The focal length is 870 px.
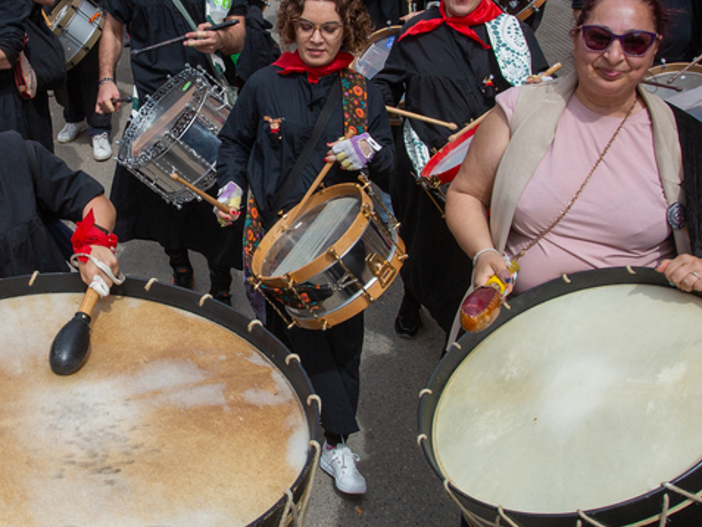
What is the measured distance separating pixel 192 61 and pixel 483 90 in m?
1.81

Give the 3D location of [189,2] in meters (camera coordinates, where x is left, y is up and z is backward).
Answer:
(0.94, 1.52, -4.89)

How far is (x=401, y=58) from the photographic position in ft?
13.1

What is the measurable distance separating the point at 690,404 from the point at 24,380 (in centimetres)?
148

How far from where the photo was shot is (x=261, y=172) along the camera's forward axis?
11.1ft

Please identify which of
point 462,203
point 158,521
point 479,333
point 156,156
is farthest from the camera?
point 156,156

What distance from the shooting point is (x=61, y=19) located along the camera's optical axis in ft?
17.9

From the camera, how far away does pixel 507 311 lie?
2.29 m

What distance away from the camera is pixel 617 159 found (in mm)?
2580

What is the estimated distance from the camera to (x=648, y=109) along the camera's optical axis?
2608 mm

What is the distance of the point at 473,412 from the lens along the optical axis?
2195mm

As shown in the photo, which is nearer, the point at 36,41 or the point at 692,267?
the point at 692,267

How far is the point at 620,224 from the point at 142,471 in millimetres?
1503

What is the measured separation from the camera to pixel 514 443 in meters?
2.14

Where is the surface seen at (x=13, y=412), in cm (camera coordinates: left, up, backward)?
(72, -32, -179)

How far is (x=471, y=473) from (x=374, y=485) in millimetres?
1493

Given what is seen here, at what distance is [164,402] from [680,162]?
61.6 inches

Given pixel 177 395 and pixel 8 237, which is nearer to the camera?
pixel 177 395

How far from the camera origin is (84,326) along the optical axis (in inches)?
76.7

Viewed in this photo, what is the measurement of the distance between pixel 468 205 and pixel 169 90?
2.02 meters

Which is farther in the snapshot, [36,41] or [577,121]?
[36,41]

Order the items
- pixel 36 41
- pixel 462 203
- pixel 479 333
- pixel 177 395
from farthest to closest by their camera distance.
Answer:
pixel 36 41 → pixel 462 203 → pixel 479 333 → pixel 177 395

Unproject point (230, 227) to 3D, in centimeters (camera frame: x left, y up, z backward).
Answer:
(57, 17, -401)
